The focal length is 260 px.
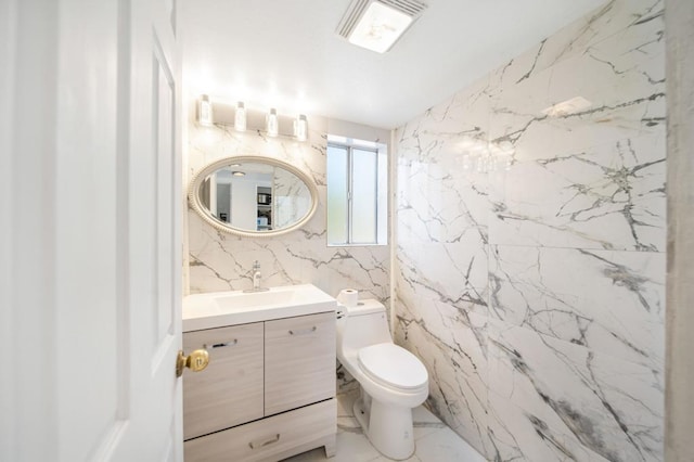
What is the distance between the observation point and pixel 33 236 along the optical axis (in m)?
0.23

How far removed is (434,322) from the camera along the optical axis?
72.4 inches

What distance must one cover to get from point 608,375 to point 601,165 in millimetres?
845

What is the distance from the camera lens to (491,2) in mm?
1041

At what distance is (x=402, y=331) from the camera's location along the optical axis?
215cm

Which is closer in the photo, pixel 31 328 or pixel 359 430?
pixel 31 328

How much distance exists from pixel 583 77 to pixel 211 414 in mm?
2280

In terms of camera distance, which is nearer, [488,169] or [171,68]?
[171,68]

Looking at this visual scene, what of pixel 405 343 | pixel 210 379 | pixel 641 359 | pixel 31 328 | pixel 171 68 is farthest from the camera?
pixel 405 343

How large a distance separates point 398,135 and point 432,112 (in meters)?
0.41

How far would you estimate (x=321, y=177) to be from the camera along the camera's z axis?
2.03 metres

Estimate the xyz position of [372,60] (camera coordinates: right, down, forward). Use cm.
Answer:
(14, -92, 138)

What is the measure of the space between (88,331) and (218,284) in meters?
1.52

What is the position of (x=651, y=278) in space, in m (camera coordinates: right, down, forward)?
(1.10, 0.17, 0.93)

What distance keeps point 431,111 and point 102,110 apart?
1.95 metres

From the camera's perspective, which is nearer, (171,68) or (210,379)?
(171,68)

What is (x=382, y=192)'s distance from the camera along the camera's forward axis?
236 centimetres

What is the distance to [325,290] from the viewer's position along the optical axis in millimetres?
2035

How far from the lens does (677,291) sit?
2.20ft

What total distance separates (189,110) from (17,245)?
5.78 ft

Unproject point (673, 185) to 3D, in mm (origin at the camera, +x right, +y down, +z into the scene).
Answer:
(858, -118, 673)

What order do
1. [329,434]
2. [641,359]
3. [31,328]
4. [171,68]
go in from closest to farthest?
[31,328], [171,68], [641,359], [329,434]

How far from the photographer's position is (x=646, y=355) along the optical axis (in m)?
0.93
